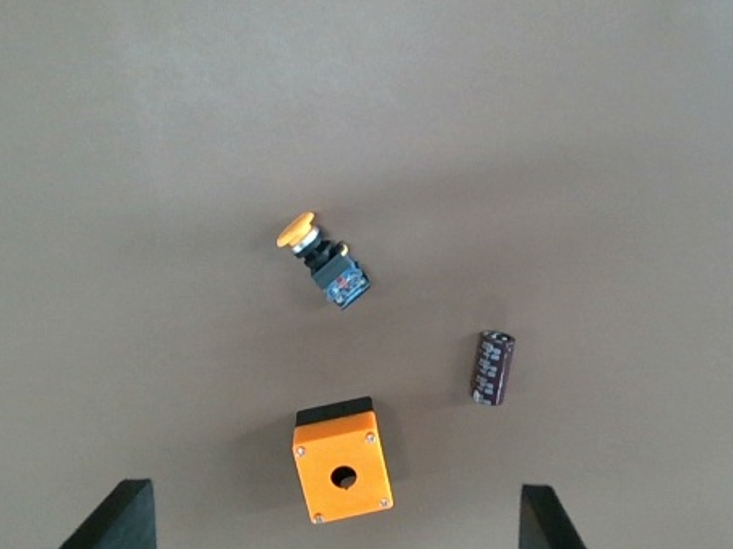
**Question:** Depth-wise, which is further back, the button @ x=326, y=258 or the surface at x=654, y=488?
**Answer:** The surface at x=654, y=488

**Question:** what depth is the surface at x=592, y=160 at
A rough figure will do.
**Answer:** 53 cm

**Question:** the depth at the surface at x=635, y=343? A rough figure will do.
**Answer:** 58 cm

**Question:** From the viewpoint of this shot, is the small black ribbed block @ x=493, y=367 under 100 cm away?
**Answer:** Yep

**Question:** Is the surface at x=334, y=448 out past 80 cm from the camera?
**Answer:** Nope

